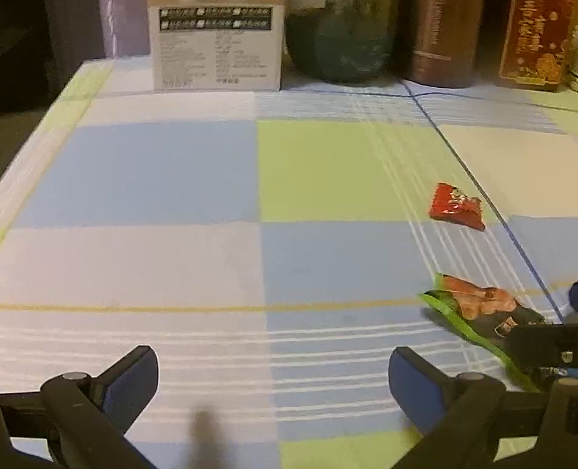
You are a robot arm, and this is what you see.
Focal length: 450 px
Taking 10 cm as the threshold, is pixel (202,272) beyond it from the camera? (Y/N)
Y.

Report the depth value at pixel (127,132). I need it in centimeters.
37.4 cm.

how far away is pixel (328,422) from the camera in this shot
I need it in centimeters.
18.5 cm.

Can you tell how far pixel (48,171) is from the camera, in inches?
12.8 in.

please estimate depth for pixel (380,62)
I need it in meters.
0.465 m.

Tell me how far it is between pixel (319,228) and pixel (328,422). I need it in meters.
0.133 m.

